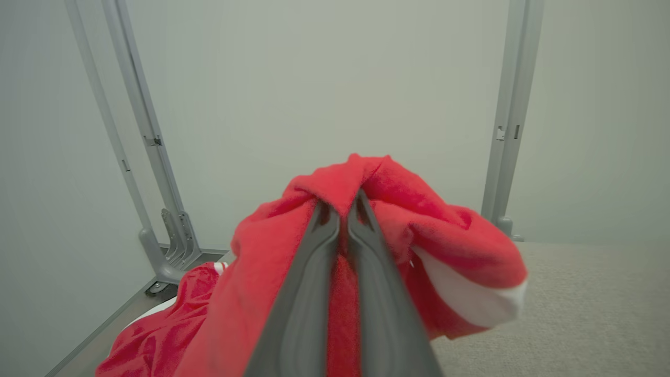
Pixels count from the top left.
Prompt: Camera distance of point (121, 267), in m?
Response: 0.702 metres

Prompt: Is point (54, 274) or is point (594, 220) the farther one from the camera?
Response: point (594, 220)

Prompt: What is the depth value of point (556, 257), in m?
Response: 0.368 metres

Prompt: point (606, 87) further than 0.3 metres from cam
(Y/N)
Response: Y

